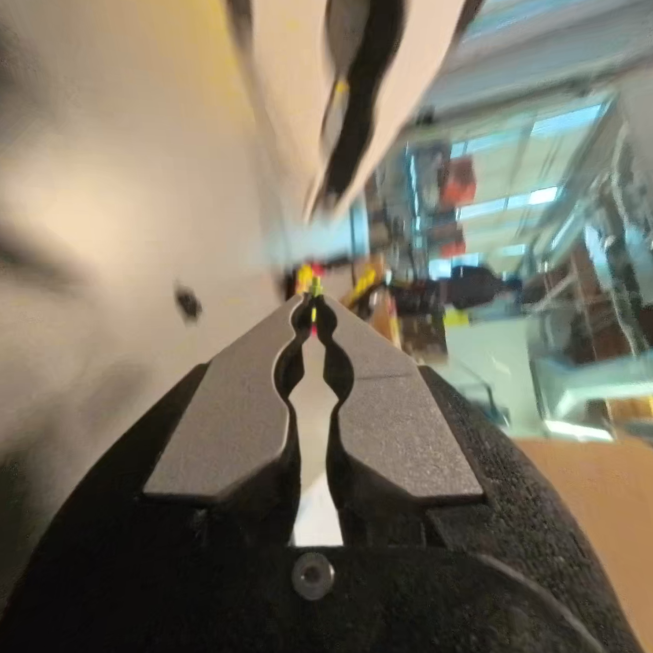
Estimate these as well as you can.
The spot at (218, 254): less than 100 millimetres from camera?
No
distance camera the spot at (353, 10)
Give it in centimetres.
Roughly 11.2 centimetres
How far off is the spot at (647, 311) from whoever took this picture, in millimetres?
Roughly 3728 millimetres
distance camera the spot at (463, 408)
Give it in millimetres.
Roughly 83 millimetres
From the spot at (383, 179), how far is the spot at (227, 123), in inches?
Roughly 185.0 inches
